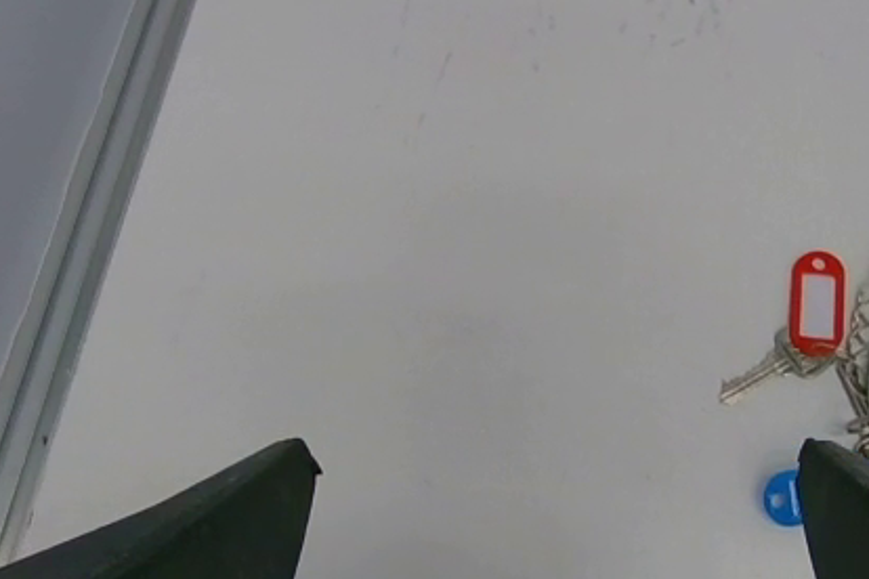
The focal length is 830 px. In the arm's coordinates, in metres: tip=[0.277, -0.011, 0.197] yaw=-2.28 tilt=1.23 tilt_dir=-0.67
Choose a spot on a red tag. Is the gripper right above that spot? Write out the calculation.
Red tag: pixel (813, 303)
Going straight down, the gripper lands at: (604, 564)
Gap right in the image: about 0.090 m
Gap up in the image: about 0.107 m
Image right, in the arm's axes = (cos(yaw), sin(yaw)) = (cos(-2.28), sin(-2.28)) = (-0.651, -0.759)
Image up, in the arm's axes = (-sin(yaw), cos(yaw)) = (0.759, -0.651)
Move = gap right * image right + gap up * image up = 0.090 * (-0.651, -0.759) + 0.107 * (0.759, -0.651) = (0.023, -0.138) m
New position = tip + move = (0.277, -0.011) + (0.023, -0.138) = (0.300, -0.149) m
Length of the move = sqrt(0.023^2 + (-0.138)^2) = 0.140 m
Lined up (within 0.02 m)? 0.140 >= 0.02, so no
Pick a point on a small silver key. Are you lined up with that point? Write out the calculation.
Small silver key: pixel (748, 380)
Going straight down, the gripper lands at: (604, 564)
Gap right in the image: about 0.060 m
Gap up in the image: about 0.074 m
Image right, in the arm's axes = (cos(yaw), sin(yaw)) = (cos(-2.28), sin(-2.28)) = (-0.651, -0.759)
Image up, in the arm's axes = (-sin(yaw), cos(yaw)) = (0.759, -0.651)
Move = gap right * image right + gap up * image up = 0.060 * (-0.651, -0.759) + 0.074 * (0.759, -0.651) = (0.017, -0.094) m
New position = tip + move = (0.277, -0.011) + (0.017, -0.094) = (0.294, -0.105) m
Length of the move = sqrt(0.017^2 + (-0.094)^2) = 0.096 m
Lined up (within 0.02 m)? 0.096 >= 0.02, so no
